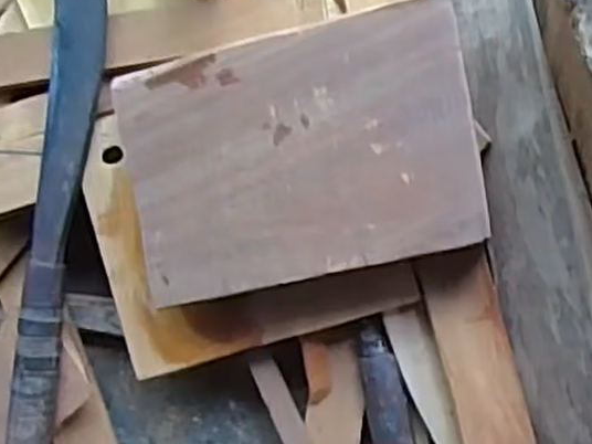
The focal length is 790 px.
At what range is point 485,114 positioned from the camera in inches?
22.32

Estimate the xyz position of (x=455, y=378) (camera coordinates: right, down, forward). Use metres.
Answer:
(0.113, 0.110, 0.542)

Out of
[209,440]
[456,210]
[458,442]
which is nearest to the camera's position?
[456,210]

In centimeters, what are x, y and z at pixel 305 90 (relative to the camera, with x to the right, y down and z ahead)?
(0.8, -8.5, 51.3)

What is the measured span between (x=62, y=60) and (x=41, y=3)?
3.01 inches

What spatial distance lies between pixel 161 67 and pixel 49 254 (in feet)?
0.54

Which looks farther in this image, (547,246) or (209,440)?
(209,440)

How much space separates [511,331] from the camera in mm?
550

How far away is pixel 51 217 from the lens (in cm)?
59.3

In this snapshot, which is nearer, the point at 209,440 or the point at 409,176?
the point at 409,176

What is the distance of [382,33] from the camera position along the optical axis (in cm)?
50.4

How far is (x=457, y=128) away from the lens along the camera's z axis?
0.49 meters

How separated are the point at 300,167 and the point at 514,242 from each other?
164 mm

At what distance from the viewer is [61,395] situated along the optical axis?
604 millimetres

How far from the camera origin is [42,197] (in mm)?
596

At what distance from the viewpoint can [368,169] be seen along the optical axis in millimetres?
503

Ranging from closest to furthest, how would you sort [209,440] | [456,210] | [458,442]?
[456,210]
[458,442]
[209,440]

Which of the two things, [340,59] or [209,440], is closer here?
[340,59]

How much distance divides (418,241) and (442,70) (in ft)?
0.36

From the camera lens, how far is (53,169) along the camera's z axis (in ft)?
1.93

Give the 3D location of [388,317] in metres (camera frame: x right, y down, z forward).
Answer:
(0.068, 0.070, 0.567)

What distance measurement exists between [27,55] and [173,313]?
21.5cm

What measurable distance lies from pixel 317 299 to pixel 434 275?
0.09 meters
